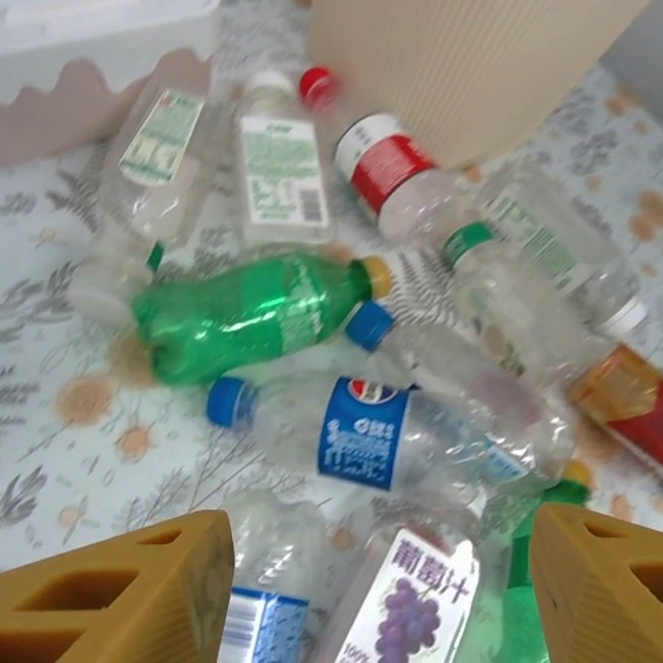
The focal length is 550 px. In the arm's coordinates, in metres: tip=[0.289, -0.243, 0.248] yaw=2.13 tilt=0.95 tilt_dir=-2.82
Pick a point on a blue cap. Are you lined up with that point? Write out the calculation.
Blue cap: pixel (369, 325)
Spot straight below the gripper: (260, 582)
Error right in the picture ≈ 0.058 m
Error up in the picture ≈ 0.150 m
Picture right, in the arm's axes = (cos(yaw), sin(yaw)) = (cos(2.13), sin(2.13)) = (-0.531, 0.848)
Picture up, in the arm's axes = (-sin(yaw), cos(yaw)) = (-0.848, -0.531)
Move = error right × picture right + error up × picture up = 0.058 × (-0.531, 0.848) + 0.150 × (-0.848, -0.531) = (-0.158, -0.030) m
New position = tip + move = (0.289, -0.243) + (-0.158, -0.030) = (0.131, -0.273) m
Length of the move = √((-0.158)² + (-0.030)²) = 0.161 m
Lined up (within 0.02 m)? 0.161 ≥ 0.02, so no
